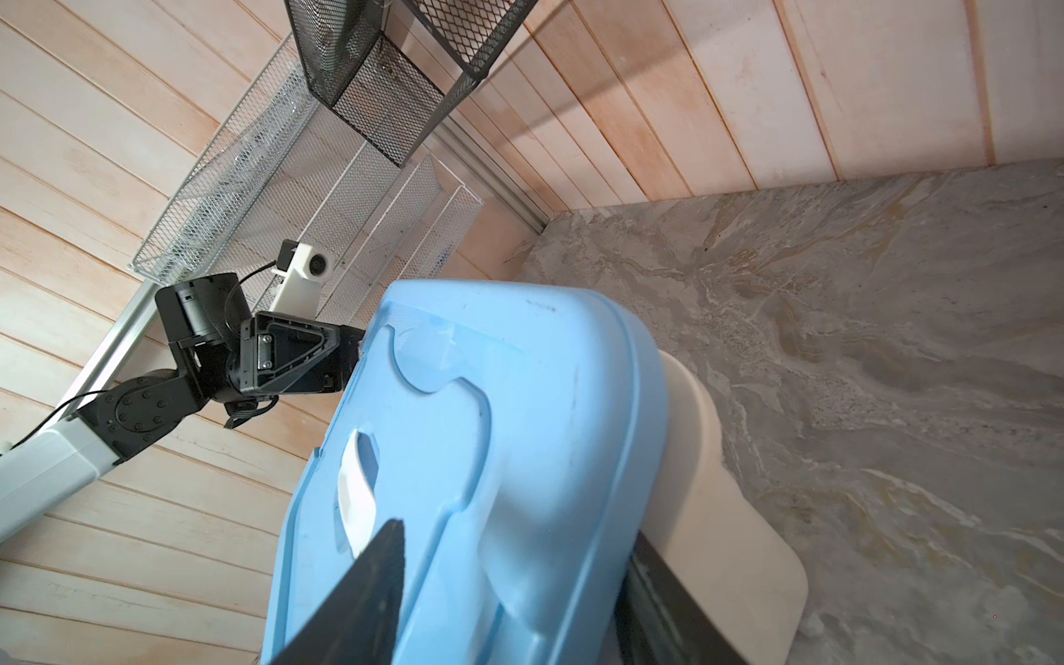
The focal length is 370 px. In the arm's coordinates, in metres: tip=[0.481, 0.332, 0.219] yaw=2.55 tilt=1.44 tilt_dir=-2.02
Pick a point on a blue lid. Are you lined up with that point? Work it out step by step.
Blue lid: pixel (504, 403)
Where the gripper would land, going straight down: (502, 537)
Gap right in the image ≈ 0.010 m
Gap up in the image ≈ 0.031 m
Image right, in the arm's axes = (cos(yaw), sin(yaw)) = (cos(2.55), sin(2.55)) = (-0.830, 0.558)
Image up, in the arm's axes = (-sin(yaw), cos(yaw)) = (-0.558, -0.830)
Move = gap right * image right + gap up * image up = 0.010 * (-0.830, 0.558) + 0.031 * (-0.558, -0.830) = (-0.026, -0.020) m
Target = tip + move = (0.481, 0.332) + (-0.026, -0.020) = (0.455, 0.312) m
Distance to move = sqrt((-0.026)^2 + (-0.020)^2) = 0.033 m
Lined up (within 0.02 m)? 0.033 >= 0.02, so no
